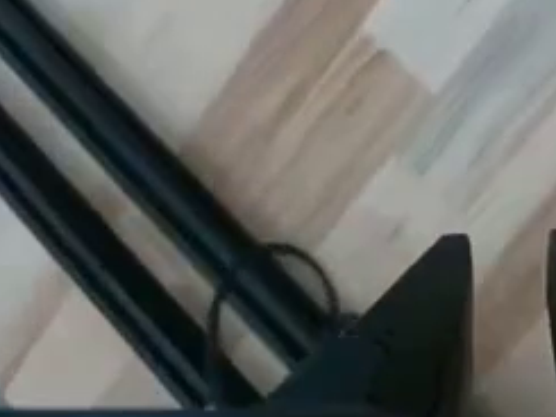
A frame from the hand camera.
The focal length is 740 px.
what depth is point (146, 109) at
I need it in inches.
14.4
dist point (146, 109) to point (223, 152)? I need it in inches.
1.9
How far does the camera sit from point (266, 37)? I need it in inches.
12.7
